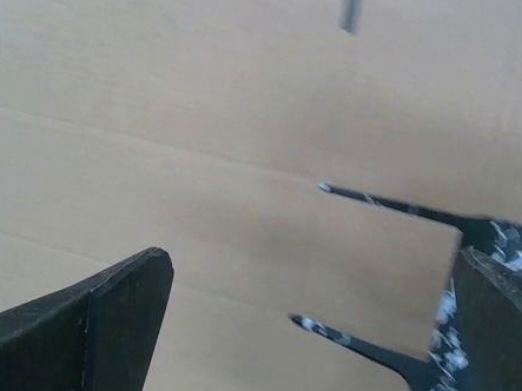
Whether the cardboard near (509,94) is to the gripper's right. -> Yes
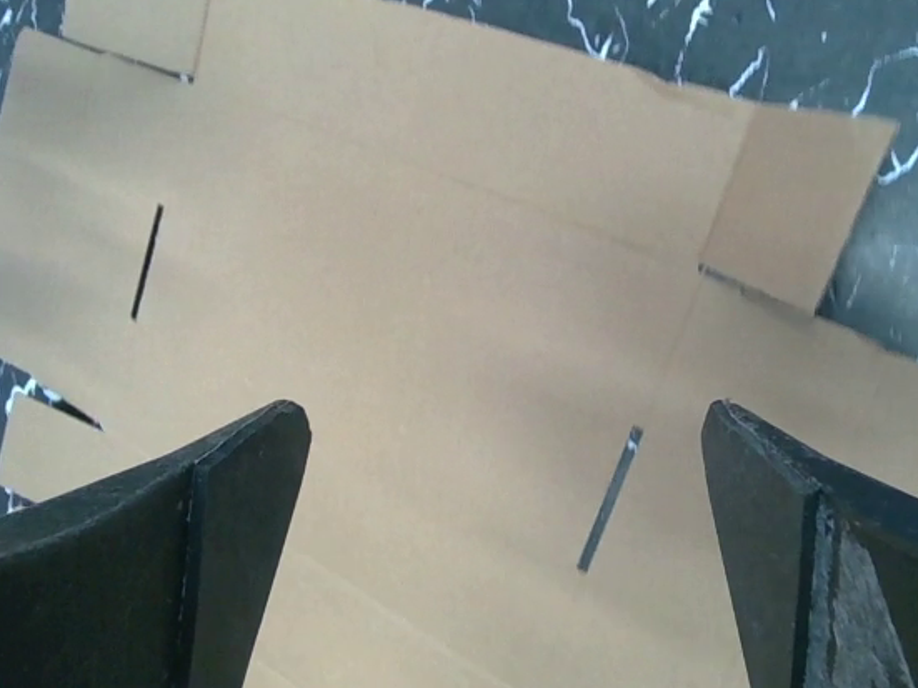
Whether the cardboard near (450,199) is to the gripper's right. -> No
